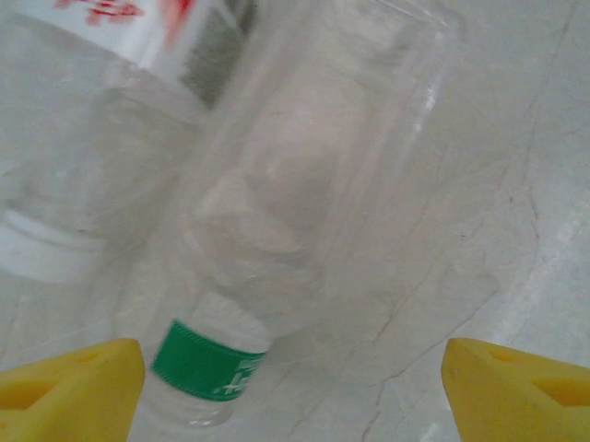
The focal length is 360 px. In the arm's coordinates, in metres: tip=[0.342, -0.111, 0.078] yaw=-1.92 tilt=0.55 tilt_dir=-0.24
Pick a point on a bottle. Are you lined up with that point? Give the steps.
Bottle: at (256, 237)
Spot straight below the gripper: (301, 320)
Gap right in the image ≈ -0.019 m
Gap up in the image ≈ 0.035 m
Image right, in the arm's axes = (cos(yaw), sin(yaw)) = (cos(-1.92), sin(-1.92)) = (-0.342, -0.940)
Image up, in the arm's axes = (-sin(yaw), cos(yaw)) = (0.940, -0.342)
Move = gap right * image right + gap up * image up = -0.019 * (-0.342, -0.940) + 0.035 * (0.940, -0.342) = (0.039, 0.006) m
Goal = tip + move = (0.342, -0.111) + (0.039, 0.006) = (0.381, -0.105) m
Distance to move = sqrt(0.039^2 + 0.006^2) = 0.039 m
Lined up (within 0.02 m)? 0.039 >= 0.02, so no
